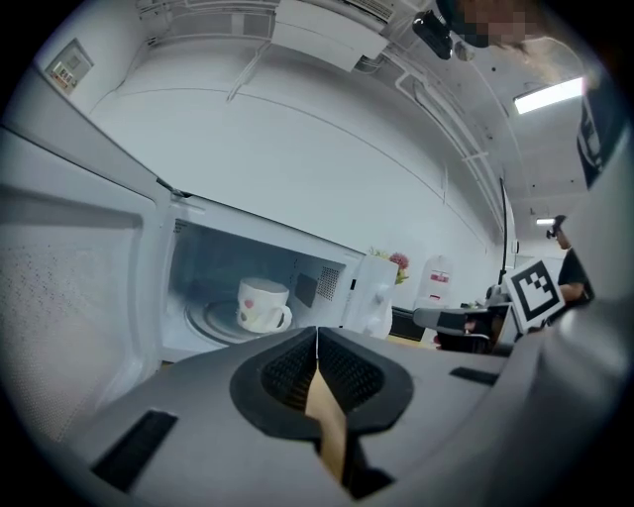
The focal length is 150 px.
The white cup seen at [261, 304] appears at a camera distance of 247 mm.
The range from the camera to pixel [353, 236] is 1187 mm.
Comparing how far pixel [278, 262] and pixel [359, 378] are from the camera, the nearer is pixel [359, 378].
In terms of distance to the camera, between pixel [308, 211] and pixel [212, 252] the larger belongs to pixel [308, 211].
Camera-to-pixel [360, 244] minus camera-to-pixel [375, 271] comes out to 915 mm.
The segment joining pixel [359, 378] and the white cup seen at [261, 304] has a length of 221 mm.
